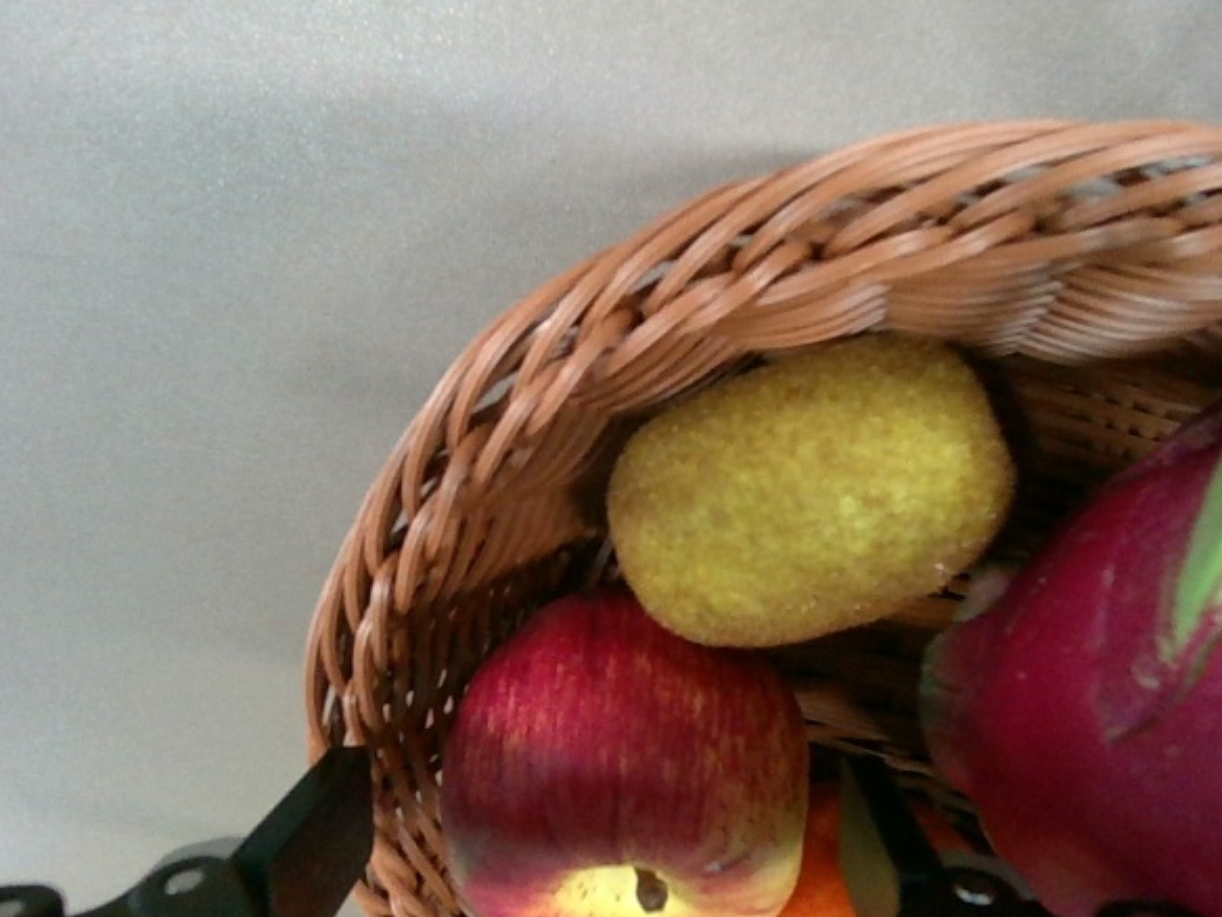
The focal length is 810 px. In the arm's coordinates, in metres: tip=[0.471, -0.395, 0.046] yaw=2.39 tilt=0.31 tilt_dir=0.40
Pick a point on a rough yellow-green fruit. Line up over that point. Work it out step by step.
Rough yellow-green fruit: at (808, 486)
Spot straight below the gripper: (606, 801)
Offset right in the image ≈ 0.035 m
Offset up in the image ≈ 0.075 m
Image right, in the arm's axes = (cos(yaw), sin(yaw)) = (cos(2.39), sin(2.39)) = (-0.731, 0.683)
Image up, in the arm's axes = (-sin(yaw), cos(yaw)) = (-0.683, -0.731)
Move = offset right · image right + offset up · image up = 0.035 · (-0.731, 0.683) + 0.075 · (-0.683, -0.731) = (-0.077, -0.031) m
New position = tip + move = (0.471, -0.395) + (-0.077, -0.031) = (0.394, -0.426) m
Length of the move = √((-0.077)² + (-0.031)²) = 0.083 m
Lined up before moving (within 0.02 m)? 0.083 ≥ 0.02, so no
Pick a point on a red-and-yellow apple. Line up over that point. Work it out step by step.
Red-and-yellow apple: at (622, 771)
Spot straight below the gripper: (606, 801)
Offset right in the image ≈ 0.007 m
Offset up in the image ≈ 0.026 m
Image right, in the arm's axes = (cos(yaw), sin(yaw)) = (cos(2.39), sin(2.39)) = (-0.731, 0.683)
Image up, in the arm's axes = (-sin(yaw), cos(yaw)) = (-0.683, -0.731)
Move = offset right · image right + offset up · image up = 0.007 · (-0.731, 0.683) + 0.026 · (-0.683, -0.731) = (-0.023, -0.014) m
New position = tip + move = (0.471, -0.395) + (-0.023, -0.014) = (0.448, -0.409) m
Length of the move = √((-0.023)² + (-0.014)²) = 0.027 m
Lined up before moving (within 0.02 m)? 0.027 ≥ 0.02, so no
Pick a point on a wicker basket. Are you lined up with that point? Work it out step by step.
Wicker basket: at (528, 400)
Spot straight below the gripper: (606, 801)
Offset right in the image ≈ -0.005 m
Offset up in the image ≈ 0.087 m
Image right, in the arm's axes = (cos(yaw), sin(yaw)) = (cos(2.39), sin(2.39)) = (-0.731, 0.683)
Image up, in the arm's axes = (-sin(yaw), cos(yaw)) = (-0.683, -0.731)
Move = offset right · image right + offset up · image up = -0.005 · (-0.731, 0.683) + 0.087 · (-0.683, -0.731) = (-0.056, -0.067) m
New position = tip + move = (0.471, -0.395) + (-0.056, -0.067) = (0.415, -0.462) m
Length of the move = √((-0.056)² + (-0.067)²) = 0.087 m
Lined up (within 0.02 m)? 0.087 ≥ 0.02, so no
